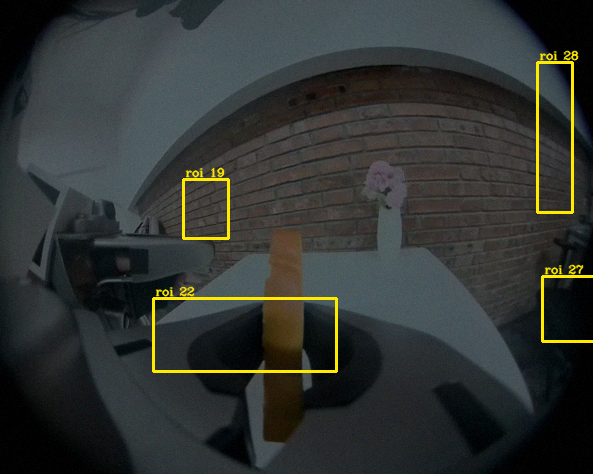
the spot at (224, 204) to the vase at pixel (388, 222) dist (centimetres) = 72
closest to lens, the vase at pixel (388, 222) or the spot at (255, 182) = vase at pixel (388, 222)
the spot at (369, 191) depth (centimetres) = 35
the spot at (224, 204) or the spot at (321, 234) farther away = spot at (224, 204)
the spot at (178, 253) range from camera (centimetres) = 9
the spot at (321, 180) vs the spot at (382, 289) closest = spot at (382, 289)
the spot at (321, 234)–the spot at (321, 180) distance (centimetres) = 21
